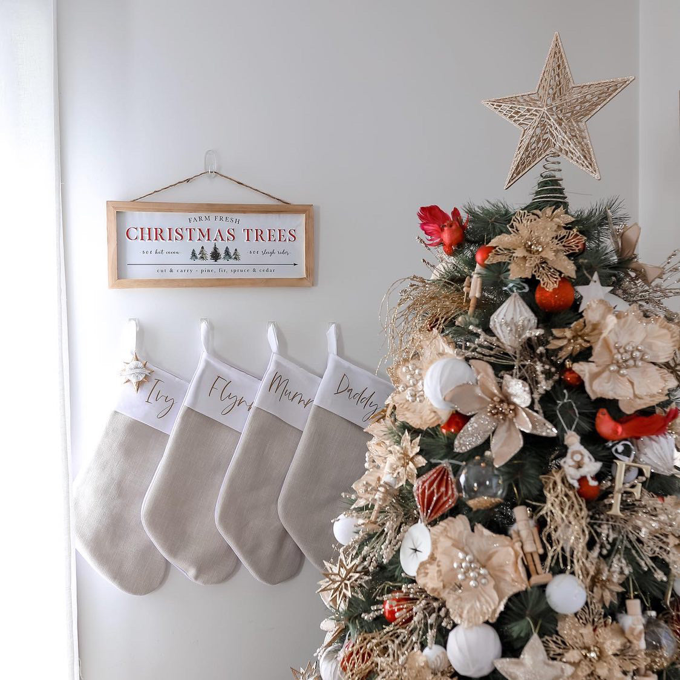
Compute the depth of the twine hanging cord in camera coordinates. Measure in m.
about 1.82 m
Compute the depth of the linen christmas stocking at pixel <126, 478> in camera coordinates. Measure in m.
about 1.79 m
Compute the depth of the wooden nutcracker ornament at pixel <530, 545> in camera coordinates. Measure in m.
about 1.22 m
